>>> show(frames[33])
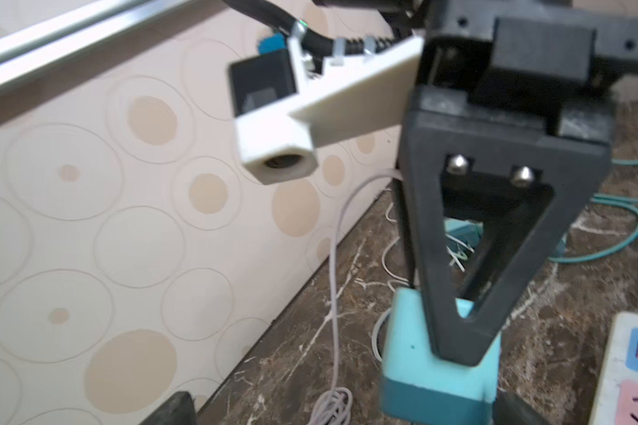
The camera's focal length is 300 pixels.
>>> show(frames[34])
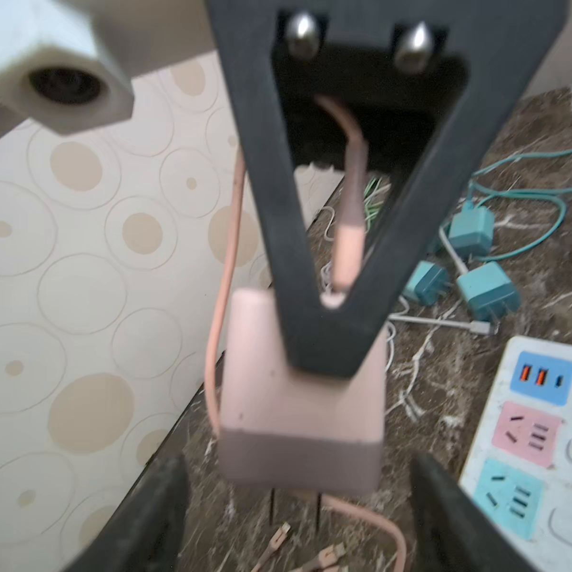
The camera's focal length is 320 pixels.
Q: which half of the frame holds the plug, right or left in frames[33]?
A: Right
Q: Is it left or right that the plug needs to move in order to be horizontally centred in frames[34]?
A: Left
